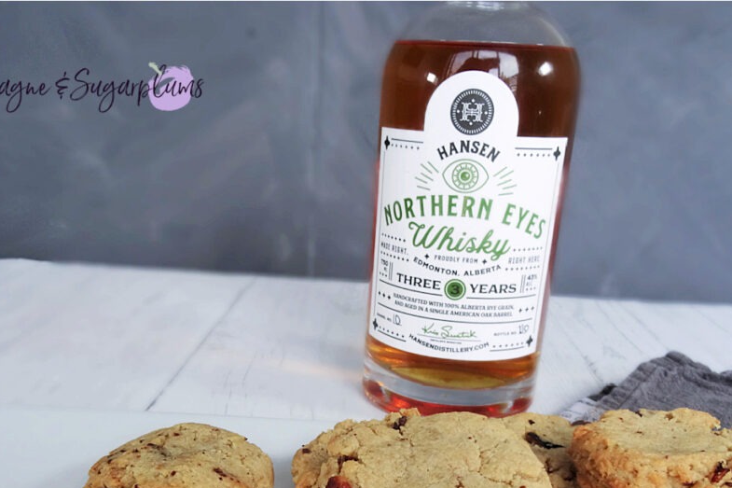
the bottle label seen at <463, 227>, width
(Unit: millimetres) My estimate is 70 mm.
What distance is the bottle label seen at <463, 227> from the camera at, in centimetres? Depth: 49 cm.
